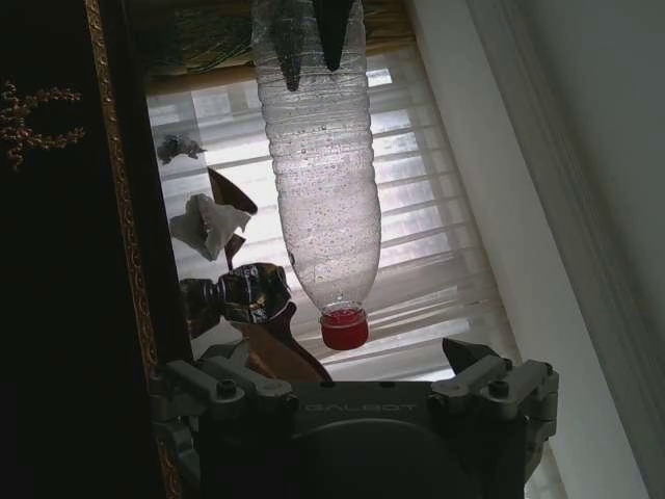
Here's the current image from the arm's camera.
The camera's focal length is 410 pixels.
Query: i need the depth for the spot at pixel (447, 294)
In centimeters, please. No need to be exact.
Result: 199cm.
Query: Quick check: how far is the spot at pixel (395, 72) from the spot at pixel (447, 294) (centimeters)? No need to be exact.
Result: Around 122cm.
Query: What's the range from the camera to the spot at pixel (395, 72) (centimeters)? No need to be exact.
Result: The depth is 219cm.
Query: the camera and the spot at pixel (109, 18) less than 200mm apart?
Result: no
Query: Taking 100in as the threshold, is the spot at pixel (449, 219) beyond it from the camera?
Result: no
